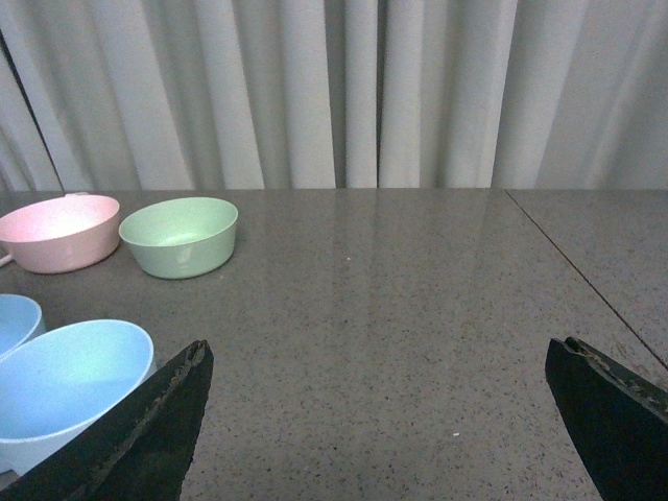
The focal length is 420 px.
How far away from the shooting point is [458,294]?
1.267ft

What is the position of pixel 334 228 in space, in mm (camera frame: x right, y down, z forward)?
(0, -34, 512)

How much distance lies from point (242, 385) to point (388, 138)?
426mm

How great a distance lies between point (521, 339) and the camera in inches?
13.01

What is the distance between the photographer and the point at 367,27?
51.3 cm

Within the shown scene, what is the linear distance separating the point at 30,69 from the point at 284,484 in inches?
24.01

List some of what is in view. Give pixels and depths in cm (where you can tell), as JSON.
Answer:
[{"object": "white curtain", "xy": [334, 94], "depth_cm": 58.1}, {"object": "pink bowl", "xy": [62, 231]}, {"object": "green bowl", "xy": [180, 236]}]

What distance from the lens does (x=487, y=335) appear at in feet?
1.101

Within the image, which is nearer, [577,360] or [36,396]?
[577,360]

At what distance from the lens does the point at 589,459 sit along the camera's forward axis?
86mm

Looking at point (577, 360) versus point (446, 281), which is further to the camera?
point (446, 281)

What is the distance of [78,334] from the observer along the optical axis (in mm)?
230

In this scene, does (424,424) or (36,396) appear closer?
(36,396)

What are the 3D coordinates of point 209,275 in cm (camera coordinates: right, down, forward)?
(-12.6, 2.0, 41.7)

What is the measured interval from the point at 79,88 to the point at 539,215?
2.126 feet

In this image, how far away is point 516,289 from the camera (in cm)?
39.3

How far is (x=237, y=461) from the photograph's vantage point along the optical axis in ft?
0.790

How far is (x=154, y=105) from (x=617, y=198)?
0.666 metres
